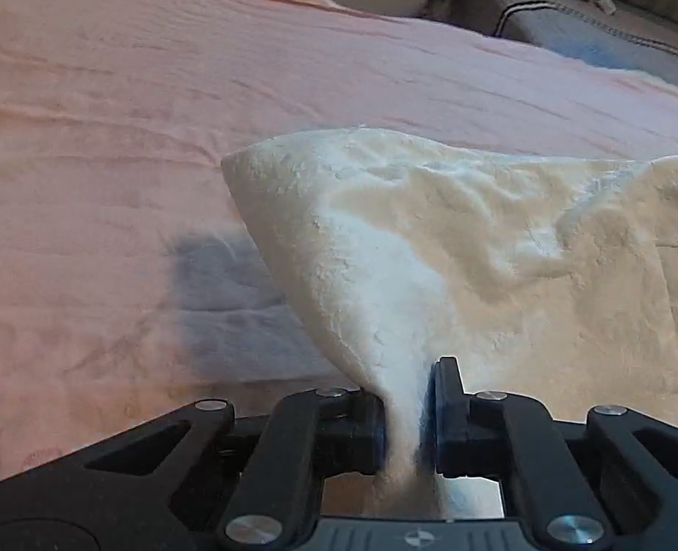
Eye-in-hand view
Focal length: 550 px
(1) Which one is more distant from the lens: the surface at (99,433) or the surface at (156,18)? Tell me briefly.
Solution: It would be the surface at (156,18).
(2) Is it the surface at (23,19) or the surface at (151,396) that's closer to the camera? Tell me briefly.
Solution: The surface at (151,396) is closer to the camera.
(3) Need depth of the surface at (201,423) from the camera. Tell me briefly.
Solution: It's roughly 9.4 cm from the lens.
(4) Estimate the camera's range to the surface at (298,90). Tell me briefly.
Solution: That's 40.6 cm.
